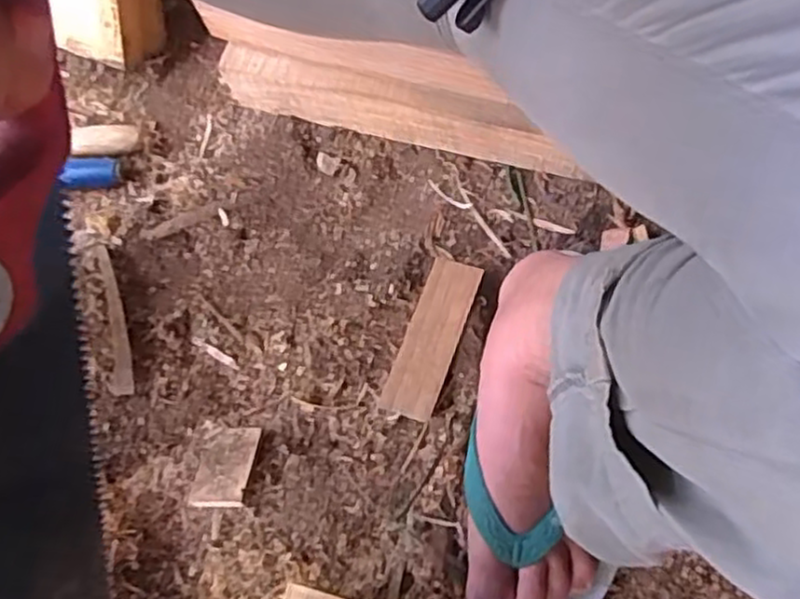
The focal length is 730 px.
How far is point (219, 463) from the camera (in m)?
0.49
